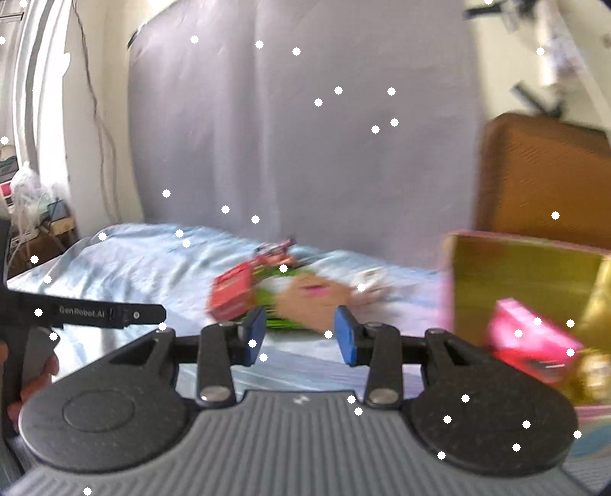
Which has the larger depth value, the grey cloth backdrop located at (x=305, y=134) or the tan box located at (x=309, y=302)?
the grey cloth backdrop
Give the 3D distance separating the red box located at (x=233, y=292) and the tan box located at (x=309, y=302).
roughly 9.0 cm
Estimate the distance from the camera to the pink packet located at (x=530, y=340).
roughly 18.1 cm
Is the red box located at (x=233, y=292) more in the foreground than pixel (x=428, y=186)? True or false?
true
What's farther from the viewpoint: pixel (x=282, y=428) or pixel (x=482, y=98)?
pixel (x=482, y=98)
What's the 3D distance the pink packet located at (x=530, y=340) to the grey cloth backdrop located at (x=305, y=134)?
roughly 41.8 cm
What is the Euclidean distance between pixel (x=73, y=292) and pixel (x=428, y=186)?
roughly 57.6 cm
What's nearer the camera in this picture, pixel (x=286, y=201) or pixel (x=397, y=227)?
pixel (x=397, y=227)
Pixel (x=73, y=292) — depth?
roughly 34.2 cm
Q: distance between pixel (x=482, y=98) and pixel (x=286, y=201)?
roughly 36.7 cm
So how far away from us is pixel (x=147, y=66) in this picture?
roughly 52.3 cm
